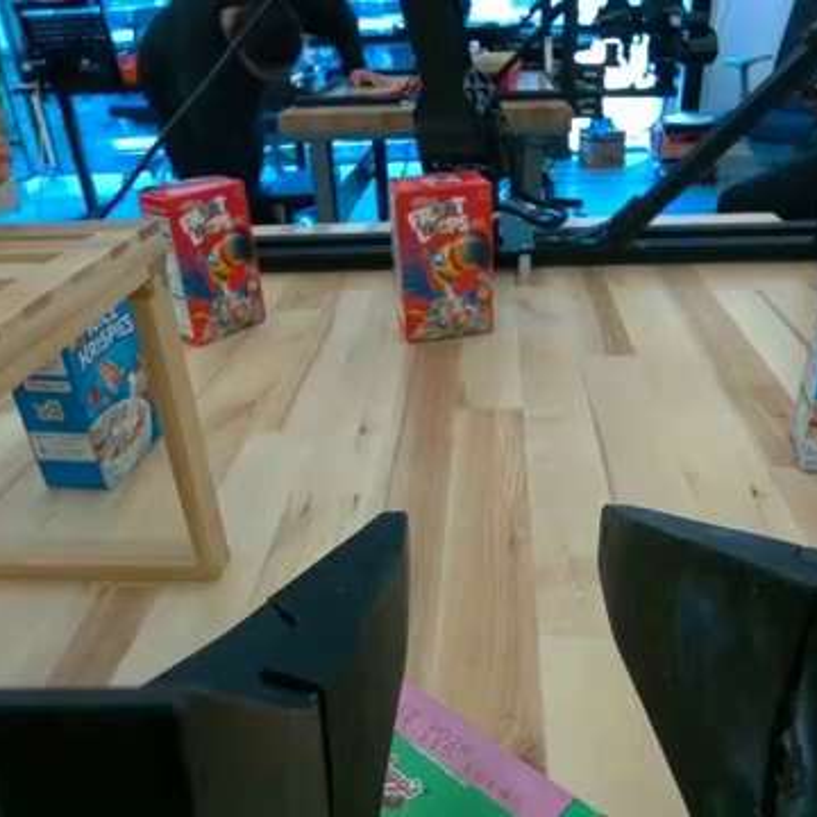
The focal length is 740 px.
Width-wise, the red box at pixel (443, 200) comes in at 3.0 inches.
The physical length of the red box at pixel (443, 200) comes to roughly 5.1 inches.
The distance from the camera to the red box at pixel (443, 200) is 21.9 inches.
